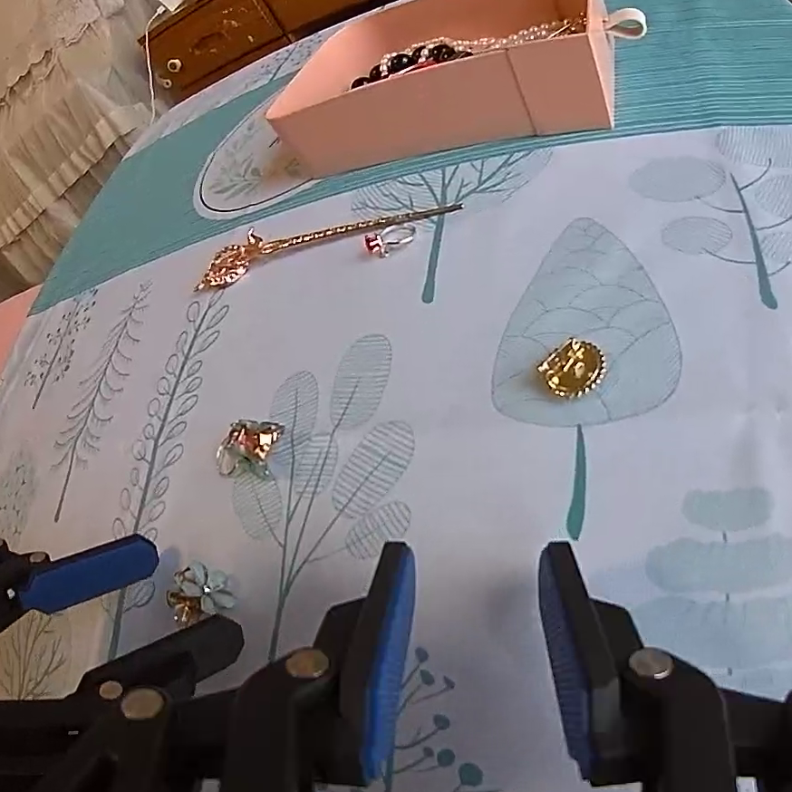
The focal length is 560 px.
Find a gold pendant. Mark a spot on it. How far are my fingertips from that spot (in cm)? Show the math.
Where the fingertips would meet: pixel (479, 567), depth ≈ 12.9 cm
Gold pendant: pixel (571, 368), depth ≈ 16.5 cm
Ahead = object depth - fingertip depth = 16.5 - 12.9 = 3.6 cm
Right of the fingertips ≈ 2.8 cm
Down from the fingertips ≈ -5.0 cm
Total distance = √(ahead² + right² + down²) = √(3.6² + 2.8² + (-5.0)²) = 6.8 cm
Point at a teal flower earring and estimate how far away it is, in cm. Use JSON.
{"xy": [199, 593], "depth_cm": 17.7}
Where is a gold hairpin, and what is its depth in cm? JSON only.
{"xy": [230, 265], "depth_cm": 26.1}
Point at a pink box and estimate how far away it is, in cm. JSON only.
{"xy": [456, 90], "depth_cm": 21.9}
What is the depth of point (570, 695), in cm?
8.3
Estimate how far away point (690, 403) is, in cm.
15.0
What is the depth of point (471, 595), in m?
0.147
